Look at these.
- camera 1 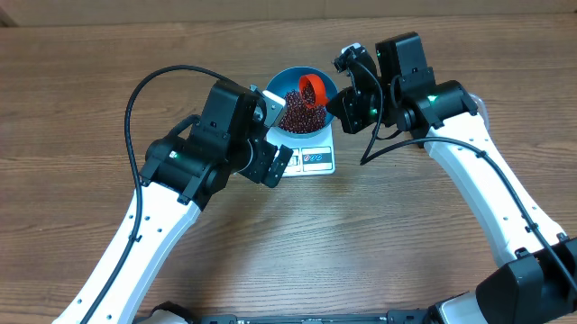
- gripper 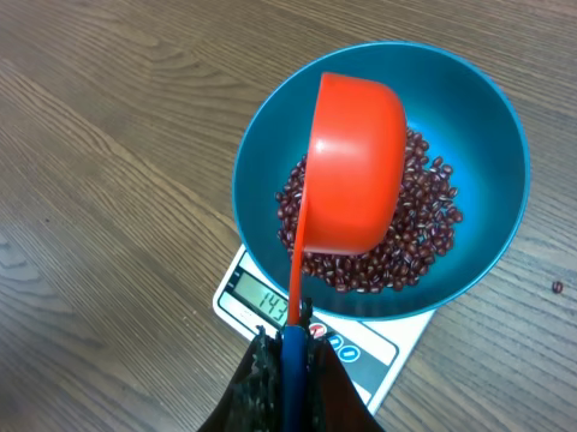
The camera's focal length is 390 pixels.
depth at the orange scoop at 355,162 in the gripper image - 12 cm
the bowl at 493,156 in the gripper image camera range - 23 cm
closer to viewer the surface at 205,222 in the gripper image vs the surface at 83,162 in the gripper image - the surface at 205,222 in the gripper image
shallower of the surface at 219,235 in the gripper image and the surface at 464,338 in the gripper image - the surface at 464,338 in the gripper image
